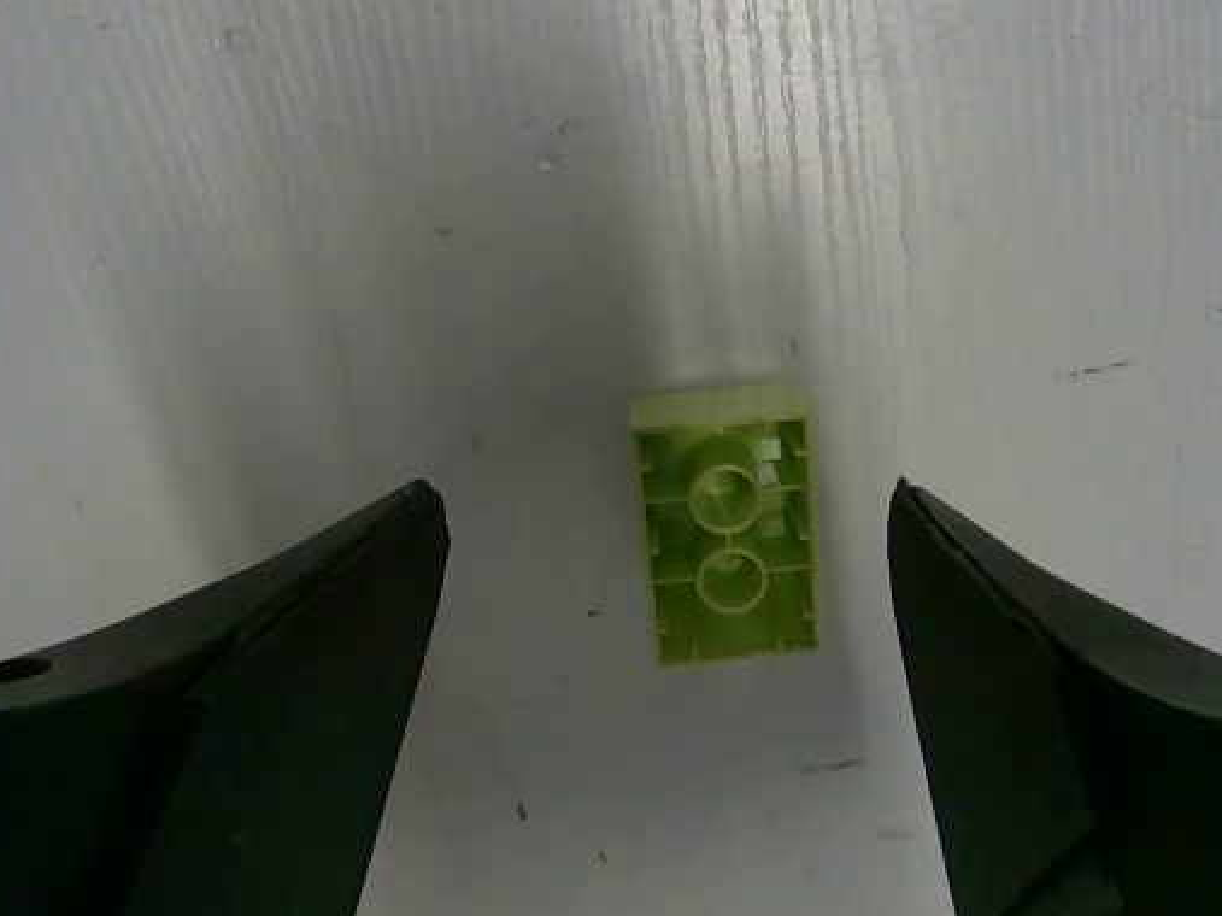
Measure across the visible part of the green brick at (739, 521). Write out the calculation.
Real size ≈ 3.0 cm
Opposite edges: (648, 531), (813, 513)
Size in pixels = sqrt((813 - 648)^2 + (531 - 513)^2) = 166 px
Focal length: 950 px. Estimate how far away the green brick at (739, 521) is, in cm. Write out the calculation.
Depth = focal length * real size / size in pixels = 950 * 3.0 / 166 = 17.2 cm
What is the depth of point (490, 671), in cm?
19.8
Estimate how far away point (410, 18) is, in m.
0.16
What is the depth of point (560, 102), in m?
0.17
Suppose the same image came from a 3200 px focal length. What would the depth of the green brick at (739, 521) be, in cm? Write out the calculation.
Depth = focal length * real size / size in pixels = 3200 * 3.0 / 166 = 57.8 cm
